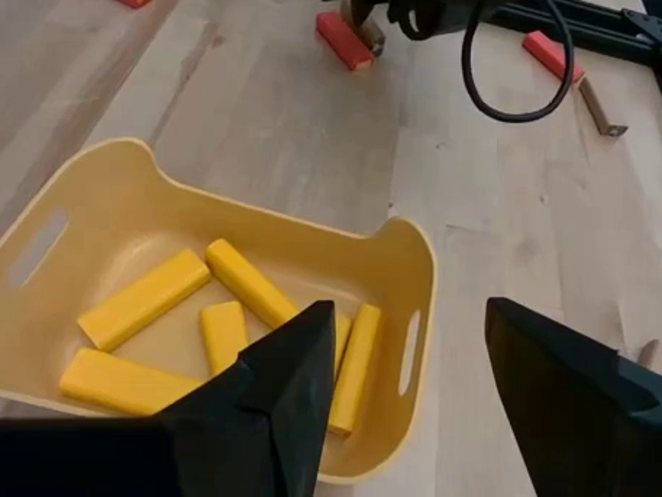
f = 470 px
1. If a photographer sorted just the yellow block @ column 115, row 320 and the red block @ column 351, row 48 into near and far layers, would the red block @ column 351, row 48 go in the foreground or the background?
A: the foreground
B: the background
B
2. Shifting my gaze from the yellow block @ column 115, row 320 to the red block @ column 351, row 48 in this shot, do my eyes move right or left?
A: right
B: left
A
3. If the gripper always grabs whichever remaining object is closest to the camera, would it grab the yellow block @ column 115, row 320 later than the red block @ column 351, row 48?
A: no
B: yes
A
4. If this picture were rotated 180 degrees, would the yellow block @ column 115, row 320 end up to the left or right of the red block @ column 351, row 48?
A: left
B: right
B
